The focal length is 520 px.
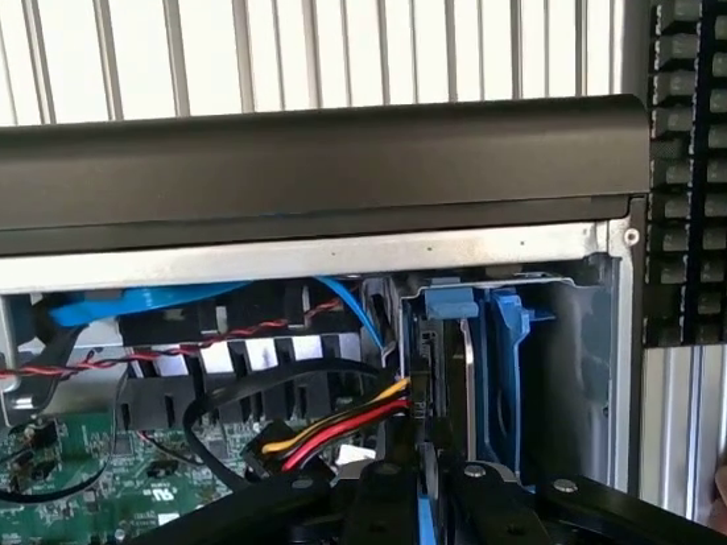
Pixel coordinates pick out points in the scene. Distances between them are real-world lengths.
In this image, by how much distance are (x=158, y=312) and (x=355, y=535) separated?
17.2cm

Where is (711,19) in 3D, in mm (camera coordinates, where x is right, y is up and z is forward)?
(189, 138, 278)

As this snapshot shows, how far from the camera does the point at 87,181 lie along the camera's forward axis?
150 millimetres

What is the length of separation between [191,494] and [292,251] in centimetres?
24.3

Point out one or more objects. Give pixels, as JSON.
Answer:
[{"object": "disk", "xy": [433, 528]}]

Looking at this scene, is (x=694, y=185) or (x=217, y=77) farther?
(x=217, y=77)

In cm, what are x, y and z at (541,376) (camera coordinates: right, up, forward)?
(8.0, -4.7, 22.8)

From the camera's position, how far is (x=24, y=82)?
0.31 metres

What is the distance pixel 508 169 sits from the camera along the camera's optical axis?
15.0cm

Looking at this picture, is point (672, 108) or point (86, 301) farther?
point (672, 108)

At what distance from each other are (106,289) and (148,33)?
218 millimetres

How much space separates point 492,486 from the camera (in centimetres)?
10.1

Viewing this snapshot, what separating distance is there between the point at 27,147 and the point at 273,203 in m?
0.07

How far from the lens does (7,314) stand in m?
0.16

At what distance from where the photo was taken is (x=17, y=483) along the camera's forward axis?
0.31 m

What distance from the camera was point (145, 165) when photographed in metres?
0.15

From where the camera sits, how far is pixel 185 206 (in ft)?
0.49

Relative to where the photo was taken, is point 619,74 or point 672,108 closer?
point 672,108
